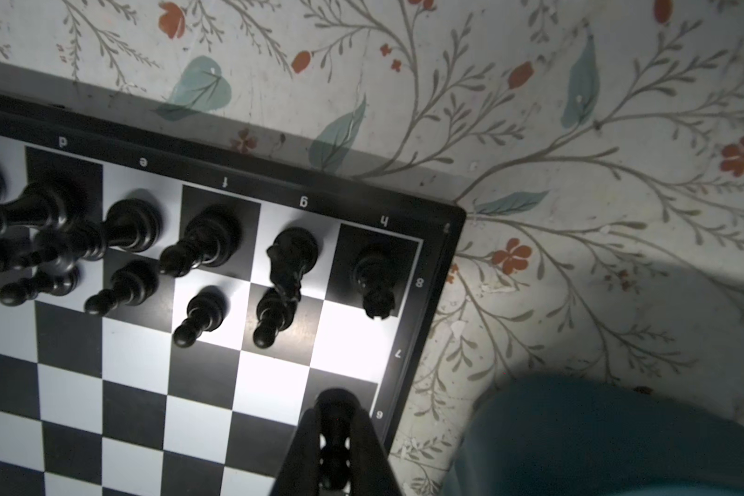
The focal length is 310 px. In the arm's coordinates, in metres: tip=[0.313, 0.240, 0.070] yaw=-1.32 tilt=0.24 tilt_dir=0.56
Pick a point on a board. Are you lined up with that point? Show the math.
Board: pixel (78, 426)
Spot straight below the gripper: (334, 427)
Offset right in the picture ≈ -0.132 m
Offset up in the picture ≈ -0.048 m
Picture right, in the arm's axes = (cos(yaw), sin(yaw)) = (cos(-1.32), sin(-1.32)) = (0.248, -0.969)
Picture up, in the arm's axes = (-sin(yaw), cos(yaw)) = (0.969, 0.248)
Move = offset right × picture right + offset up × picture up = -0.132 × (0.248, -0.969) + (-0.048) × (0.969, 0.248) = (-0.079, 0.116) m
Goal = tip + move = (0.313, 0.240) + (-0.079, 0.116) = (0.234, 0.356) m
Length of the move = √((-0.079)² + 0.116²) = 0.140 m
Lined up (within 0.02 m)? 0.140 ≥ 0.02, so no
